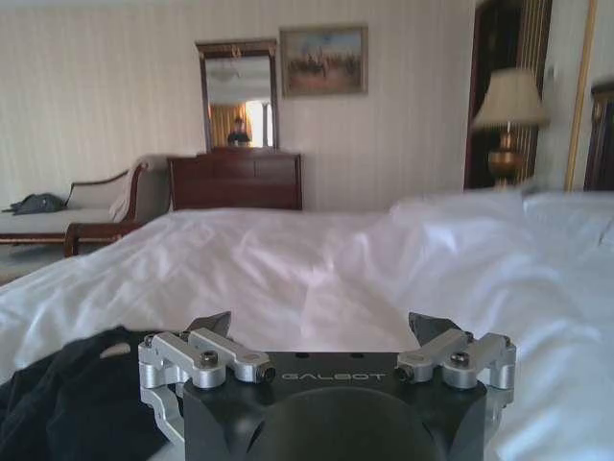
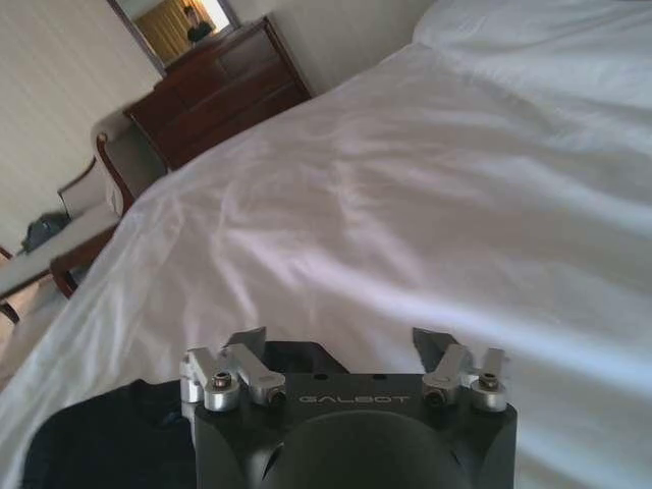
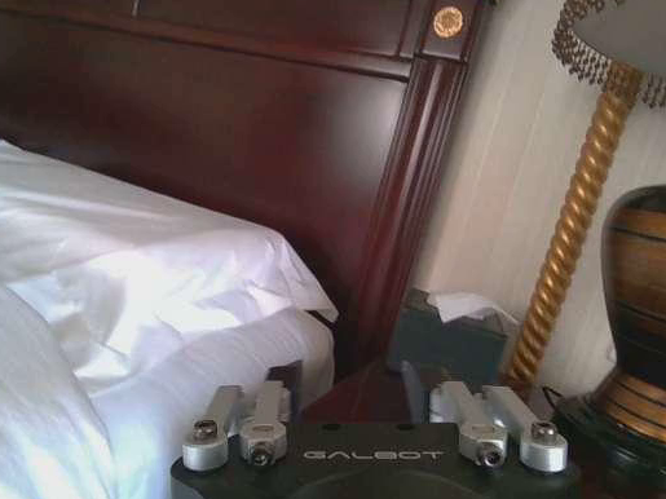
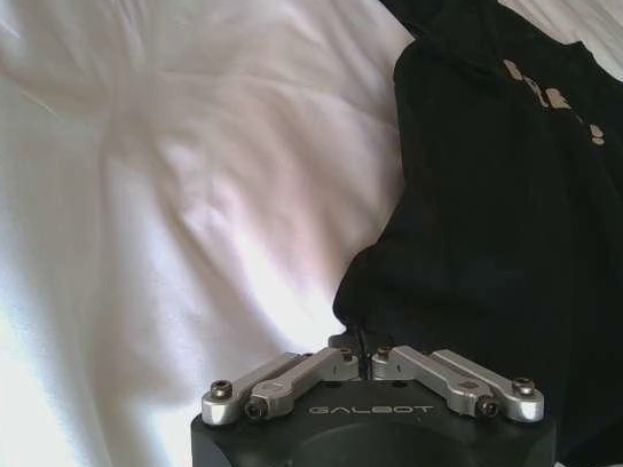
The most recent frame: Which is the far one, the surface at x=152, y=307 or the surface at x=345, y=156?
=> As for the surface at x=152, y=307 and the surface at x=345, y=156, the farther away is the surface at x=345, y=156.
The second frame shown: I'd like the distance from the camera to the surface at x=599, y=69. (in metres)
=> The distance between the camera and the surface at x=599, y=69 comes out to 0.45 m.
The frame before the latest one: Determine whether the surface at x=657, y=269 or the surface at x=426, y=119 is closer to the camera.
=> Of the surface at x=657, y=269 and the surface at x=426, y=119, the lower depth value goes to the surface at x=657, y=269.
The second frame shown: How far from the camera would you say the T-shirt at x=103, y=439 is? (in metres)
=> The depth of the T-shirt at x=103, y=439 is 0.44 m.
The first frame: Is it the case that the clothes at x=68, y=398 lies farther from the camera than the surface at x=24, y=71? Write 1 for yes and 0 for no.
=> 0
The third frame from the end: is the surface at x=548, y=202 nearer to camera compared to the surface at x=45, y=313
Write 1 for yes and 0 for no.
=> 1
